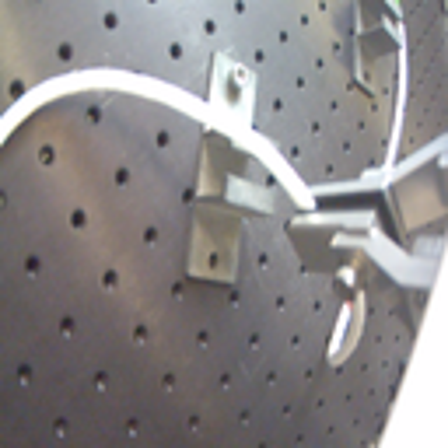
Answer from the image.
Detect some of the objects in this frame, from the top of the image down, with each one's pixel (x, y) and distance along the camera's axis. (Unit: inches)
metal bracket: [376, 36]; 9.7 in
metal bracket: [225, 197]; 6.1 in

